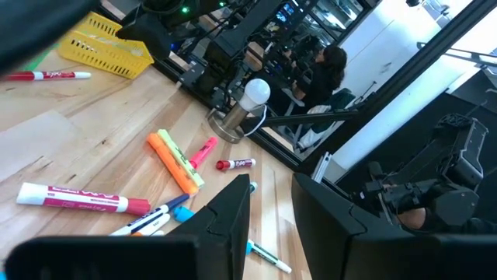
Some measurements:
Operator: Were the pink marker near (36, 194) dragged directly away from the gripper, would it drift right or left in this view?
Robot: Left
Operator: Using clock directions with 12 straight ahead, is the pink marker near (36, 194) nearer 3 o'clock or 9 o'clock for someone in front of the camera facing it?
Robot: 3 o'clock
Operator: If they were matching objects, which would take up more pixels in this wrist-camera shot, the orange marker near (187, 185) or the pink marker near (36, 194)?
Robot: The pink marker
